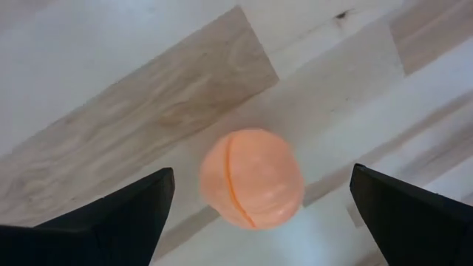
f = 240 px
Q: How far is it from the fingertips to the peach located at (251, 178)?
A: Approx. 5 millimeters
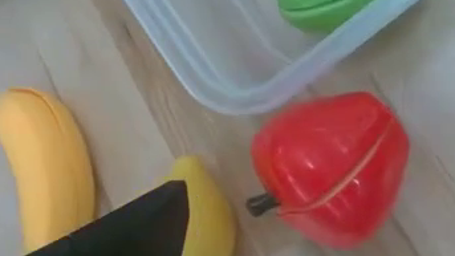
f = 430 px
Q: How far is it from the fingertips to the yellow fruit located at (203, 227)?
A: Approx. 88 millimeters
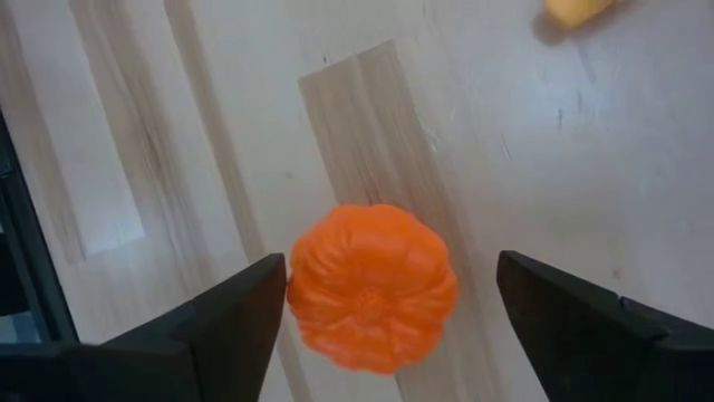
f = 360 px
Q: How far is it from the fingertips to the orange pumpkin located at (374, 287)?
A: Approx. 13 millimeters
